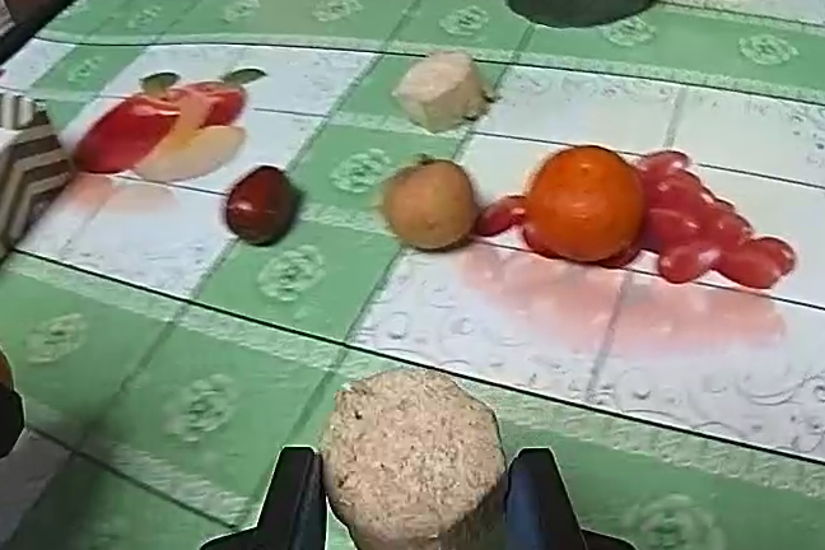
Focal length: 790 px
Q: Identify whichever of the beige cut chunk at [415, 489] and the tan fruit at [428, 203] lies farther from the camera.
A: The tan fruit.
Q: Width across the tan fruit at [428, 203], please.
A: 0.027 metres.
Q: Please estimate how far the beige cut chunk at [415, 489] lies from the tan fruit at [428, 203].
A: 0.118 metres.
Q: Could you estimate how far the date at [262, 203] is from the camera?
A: 0.247 metres.
